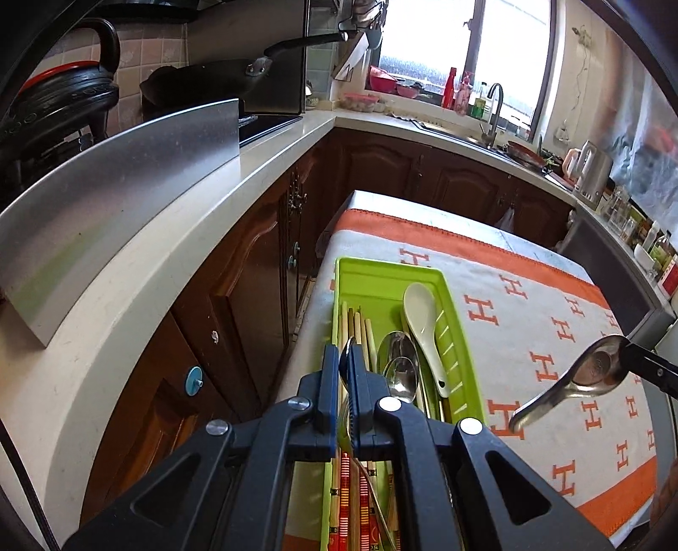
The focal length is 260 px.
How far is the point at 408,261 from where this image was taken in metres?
0.349

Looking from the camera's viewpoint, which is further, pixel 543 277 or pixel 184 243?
pixel 543 277

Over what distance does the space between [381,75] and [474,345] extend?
1.384m

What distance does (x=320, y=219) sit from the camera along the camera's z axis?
99.1 centimetres

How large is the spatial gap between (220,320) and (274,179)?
21.3 cm

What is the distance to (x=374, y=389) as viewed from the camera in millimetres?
86

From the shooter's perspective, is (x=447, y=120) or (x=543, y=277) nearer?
(x=543, y=277)

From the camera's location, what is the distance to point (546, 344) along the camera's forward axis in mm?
267

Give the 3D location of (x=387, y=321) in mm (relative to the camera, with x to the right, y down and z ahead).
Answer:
(53, 35, 266)

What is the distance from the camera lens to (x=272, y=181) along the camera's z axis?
0.343 m

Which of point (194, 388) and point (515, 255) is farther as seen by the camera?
point (515, 255)

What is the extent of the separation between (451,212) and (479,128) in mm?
672

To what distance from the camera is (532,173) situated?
2.461 ft

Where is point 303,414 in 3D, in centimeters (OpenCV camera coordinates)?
(-1.1, 4.0, 7.4)

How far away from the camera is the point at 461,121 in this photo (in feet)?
3.536

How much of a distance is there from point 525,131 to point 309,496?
182.0cm

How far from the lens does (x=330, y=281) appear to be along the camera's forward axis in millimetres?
301

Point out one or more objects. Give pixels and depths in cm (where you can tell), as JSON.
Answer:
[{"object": "steel spoon", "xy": [568, 386]}, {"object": "white ceramic spoon", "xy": [422, 314], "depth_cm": 25.6}, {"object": "green tray", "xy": [460, 339], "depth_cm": 20.9}]
